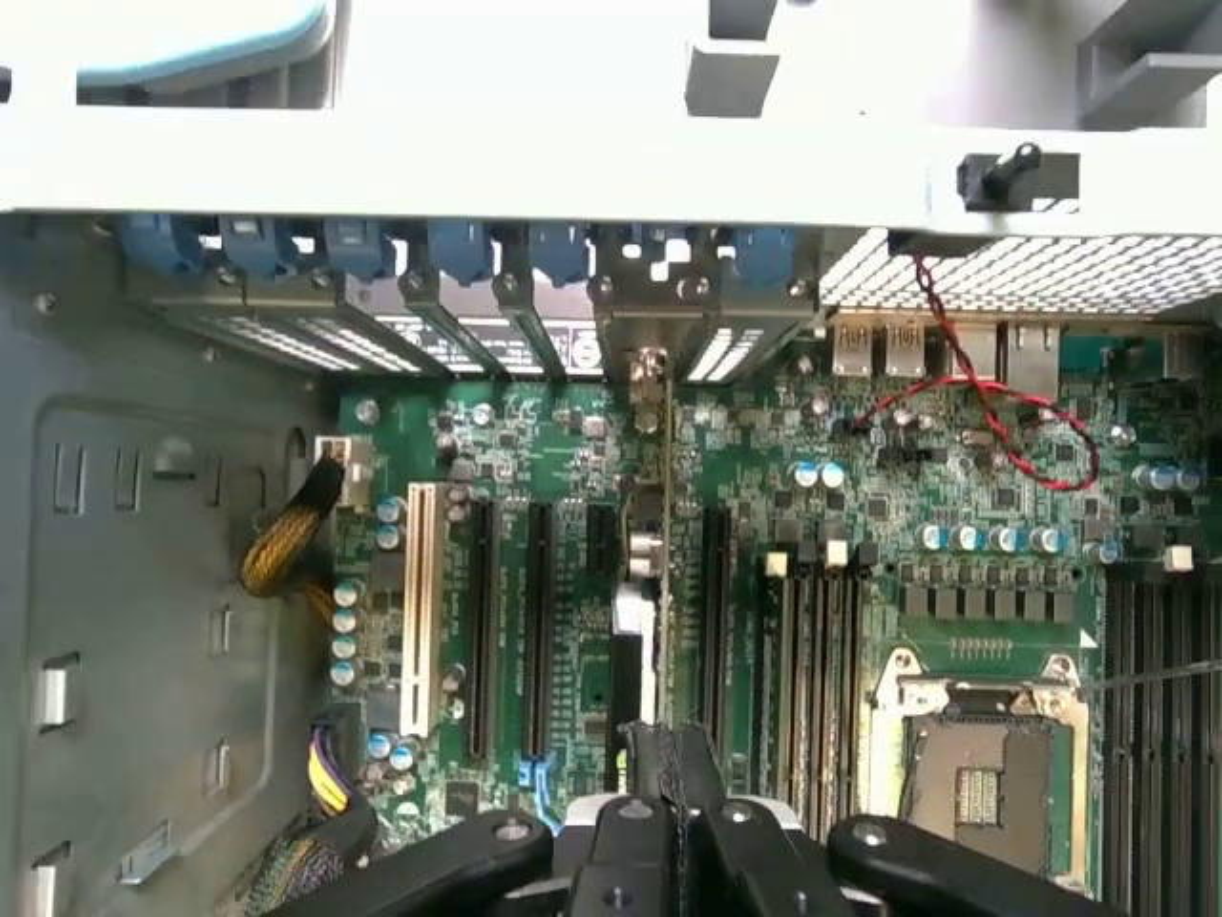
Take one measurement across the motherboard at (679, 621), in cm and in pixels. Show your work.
Physical size ≈ 28.4 cm
Edge pixels: (334, 627), (1139, 614)
Apparent size = sqrt((1139 - 334)^2 + (627 - 614)^2) = 805 px
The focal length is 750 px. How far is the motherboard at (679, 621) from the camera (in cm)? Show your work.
Depth = focal length * physical size / apparent size = 750 * 28.4 / 805 = 26.5 cm
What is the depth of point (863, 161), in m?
0.12
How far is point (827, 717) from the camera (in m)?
0.26
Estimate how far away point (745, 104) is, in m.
0.28
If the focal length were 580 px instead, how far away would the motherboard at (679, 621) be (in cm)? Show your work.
Depth = focal length * physical size / apparent size = 580 * 28.4 / 805 = 20.5 cm
